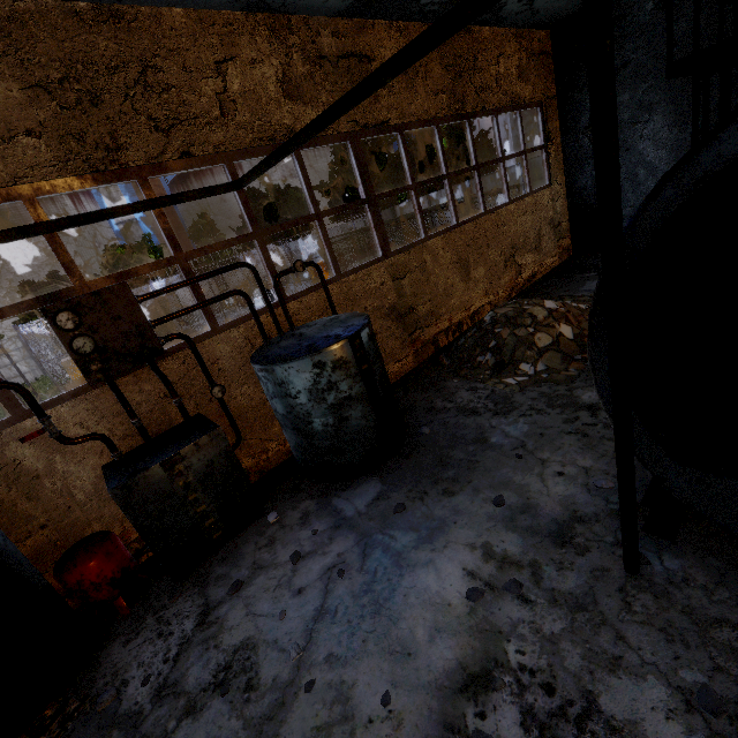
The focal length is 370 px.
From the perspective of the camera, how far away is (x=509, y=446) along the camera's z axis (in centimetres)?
533

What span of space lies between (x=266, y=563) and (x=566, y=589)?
3448 millimetres

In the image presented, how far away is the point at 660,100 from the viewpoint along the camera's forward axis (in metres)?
10.3

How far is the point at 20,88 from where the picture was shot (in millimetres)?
4242

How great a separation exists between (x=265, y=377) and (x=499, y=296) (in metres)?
8.13

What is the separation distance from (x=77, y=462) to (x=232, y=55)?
635 cm

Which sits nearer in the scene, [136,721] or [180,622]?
[136,721]

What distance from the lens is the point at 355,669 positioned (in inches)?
130

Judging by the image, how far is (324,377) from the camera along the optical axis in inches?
201

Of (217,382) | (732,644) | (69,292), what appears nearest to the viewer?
(732,644)

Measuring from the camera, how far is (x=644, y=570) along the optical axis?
3.31 metres

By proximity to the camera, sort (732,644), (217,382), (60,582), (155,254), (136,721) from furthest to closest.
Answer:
(155,254), (217,382), (60,582), (136,721), (732,644)

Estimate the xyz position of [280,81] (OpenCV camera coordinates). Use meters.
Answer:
(-1.47, -4.81, 6.16)

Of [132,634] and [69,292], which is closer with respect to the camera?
[132,634]

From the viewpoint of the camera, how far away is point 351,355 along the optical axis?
5207 millimetres

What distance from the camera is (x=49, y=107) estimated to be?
14.5 ft

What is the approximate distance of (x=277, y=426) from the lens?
6.74 meters

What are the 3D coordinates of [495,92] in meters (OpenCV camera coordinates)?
(3.38, -7.40, 9.89)

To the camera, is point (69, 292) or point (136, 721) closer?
point (136, 721)

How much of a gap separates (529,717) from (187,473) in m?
4.33

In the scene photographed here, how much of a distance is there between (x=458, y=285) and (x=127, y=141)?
24.2ft

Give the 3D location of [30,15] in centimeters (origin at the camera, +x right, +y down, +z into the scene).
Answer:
(-389, -406, 424)

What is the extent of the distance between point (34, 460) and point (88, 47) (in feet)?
17.0
